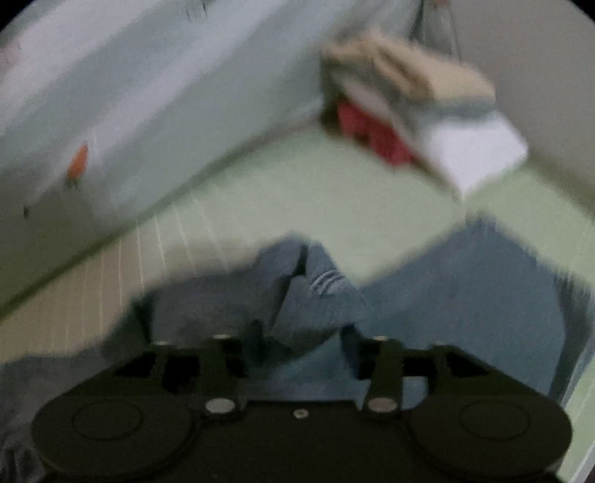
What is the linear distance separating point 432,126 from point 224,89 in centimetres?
31.6

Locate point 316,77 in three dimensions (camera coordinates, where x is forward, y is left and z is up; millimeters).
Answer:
(445, -23, 348)

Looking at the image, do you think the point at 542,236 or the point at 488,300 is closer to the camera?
the point at 488,300

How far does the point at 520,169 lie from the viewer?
0.387m

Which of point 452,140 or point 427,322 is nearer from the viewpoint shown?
point 427,322

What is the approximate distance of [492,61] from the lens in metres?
0.365

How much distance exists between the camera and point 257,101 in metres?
0.412

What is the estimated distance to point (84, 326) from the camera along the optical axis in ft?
0.923

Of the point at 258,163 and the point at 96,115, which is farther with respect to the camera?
the point at 258,163

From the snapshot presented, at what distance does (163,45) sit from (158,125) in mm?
124

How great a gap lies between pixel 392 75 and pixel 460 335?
0.369m

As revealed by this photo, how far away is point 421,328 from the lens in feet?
0.717

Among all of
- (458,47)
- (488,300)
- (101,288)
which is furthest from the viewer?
(458,47)

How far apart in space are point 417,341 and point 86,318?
407 millimetres

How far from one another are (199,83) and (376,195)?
311 mm

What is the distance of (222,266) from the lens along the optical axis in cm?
32.3

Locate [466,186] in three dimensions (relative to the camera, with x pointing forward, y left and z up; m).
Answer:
(0.335, -0.229, 0.104)

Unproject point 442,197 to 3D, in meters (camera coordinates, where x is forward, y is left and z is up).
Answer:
(0.357, -0.199, 0.089)

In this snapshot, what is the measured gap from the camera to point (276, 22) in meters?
0.304

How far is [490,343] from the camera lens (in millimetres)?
194

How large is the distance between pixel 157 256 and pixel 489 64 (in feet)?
2.402

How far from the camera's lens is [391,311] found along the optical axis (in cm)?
23.6

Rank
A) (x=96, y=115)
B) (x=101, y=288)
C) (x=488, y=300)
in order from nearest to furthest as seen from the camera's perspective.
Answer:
(x=488, y=300)
(x=96, y=115)
(x=101, y=288)
